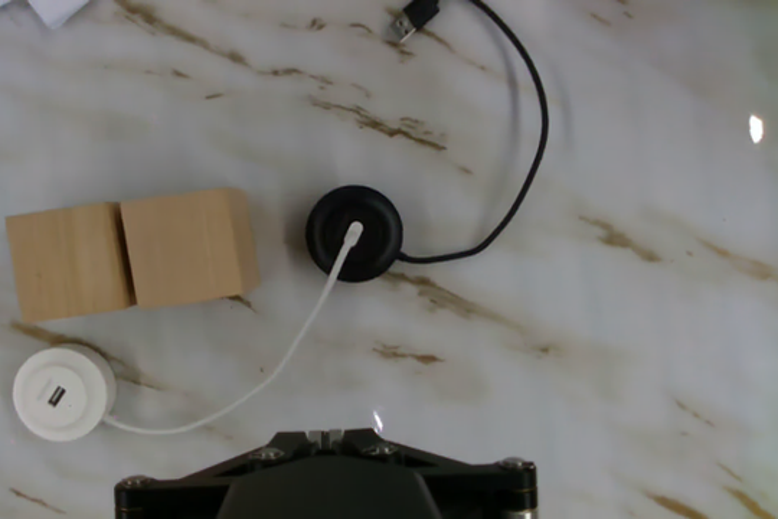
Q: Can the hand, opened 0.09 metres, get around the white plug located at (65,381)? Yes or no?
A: Yes.
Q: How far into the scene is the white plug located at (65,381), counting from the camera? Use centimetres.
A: Approx. 41.7 centimetres.
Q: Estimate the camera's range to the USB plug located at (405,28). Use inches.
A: Approx. 15.6 inches.
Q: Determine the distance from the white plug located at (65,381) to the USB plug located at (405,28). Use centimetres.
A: Approx. 30.7 centimetres.
